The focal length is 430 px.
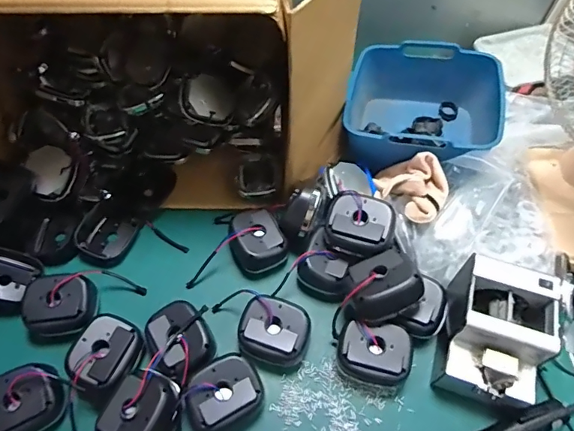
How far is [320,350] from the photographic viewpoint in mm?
731

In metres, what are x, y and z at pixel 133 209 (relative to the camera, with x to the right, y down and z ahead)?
(-0.319, -0.012, 0.878)

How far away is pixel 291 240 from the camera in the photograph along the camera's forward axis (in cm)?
78.8

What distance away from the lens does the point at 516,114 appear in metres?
0.966

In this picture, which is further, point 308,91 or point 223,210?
point 223,210

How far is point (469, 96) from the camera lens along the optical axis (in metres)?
0.971

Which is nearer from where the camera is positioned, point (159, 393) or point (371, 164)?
point (159, 393)

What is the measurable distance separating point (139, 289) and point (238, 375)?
27.1 centimetres

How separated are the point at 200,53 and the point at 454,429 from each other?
2.519 ft

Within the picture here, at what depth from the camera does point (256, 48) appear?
2.693 ft

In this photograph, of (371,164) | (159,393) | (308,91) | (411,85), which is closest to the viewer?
(159,393)

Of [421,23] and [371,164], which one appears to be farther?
[421,23]

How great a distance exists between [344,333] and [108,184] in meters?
0.574

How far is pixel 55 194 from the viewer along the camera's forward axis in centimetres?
83.3

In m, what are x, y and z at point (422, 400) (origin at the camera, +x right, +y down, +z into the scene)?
(0.214, 0.292, 0.687)

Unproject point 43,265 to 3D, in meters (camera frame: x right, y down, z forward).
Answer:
(-0.468, 0.096, 0.802)

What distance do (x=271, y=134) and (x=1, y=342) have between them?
65.0cm

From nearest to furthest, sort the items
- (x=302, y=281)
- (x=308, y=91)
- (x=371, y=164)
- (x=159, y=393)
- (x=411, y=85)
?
(x=159, y=393) → (x=308, y=91) → (x=302, y=281) → (x=371, y=164) → (x=411, y=85)

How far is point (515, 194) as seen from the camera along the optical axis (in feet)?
2.680

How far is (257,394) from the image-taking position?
64.1 cm

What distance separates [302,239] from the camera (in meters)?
0.790

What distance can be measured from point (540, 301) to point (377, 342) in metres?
0.245

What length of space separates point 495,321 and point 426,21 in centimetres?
72.7
